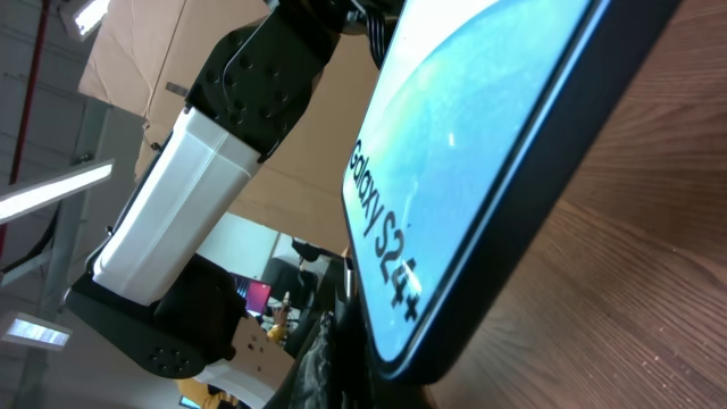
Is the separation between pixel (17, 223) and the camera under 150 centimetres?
no
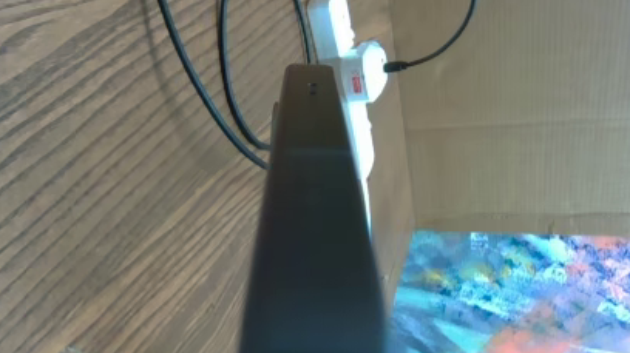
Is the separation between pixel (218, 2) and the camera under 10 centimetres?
no
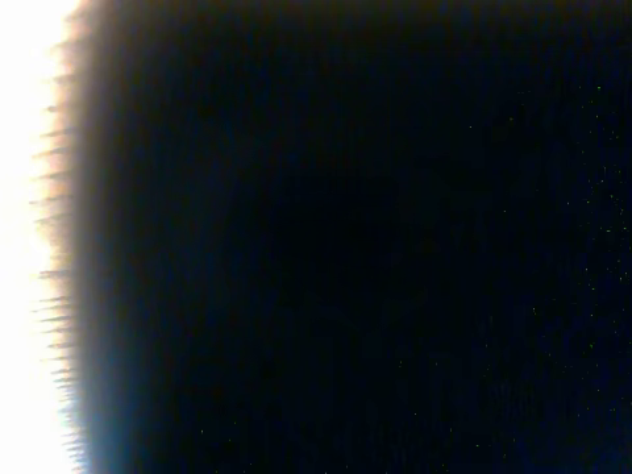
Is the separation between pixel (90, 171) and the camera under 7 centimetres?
no
